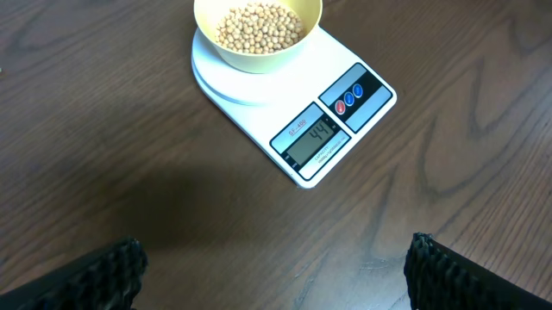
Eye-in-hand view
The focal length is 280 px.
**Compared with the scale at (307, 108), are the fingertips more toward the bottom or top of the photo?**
bottom

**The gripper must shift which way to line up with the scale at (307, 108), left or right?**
right

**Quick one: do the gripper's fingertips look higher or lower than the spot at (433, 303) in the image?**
higher

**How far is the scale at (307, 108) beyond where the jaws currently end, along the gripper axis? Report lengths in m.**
0.212

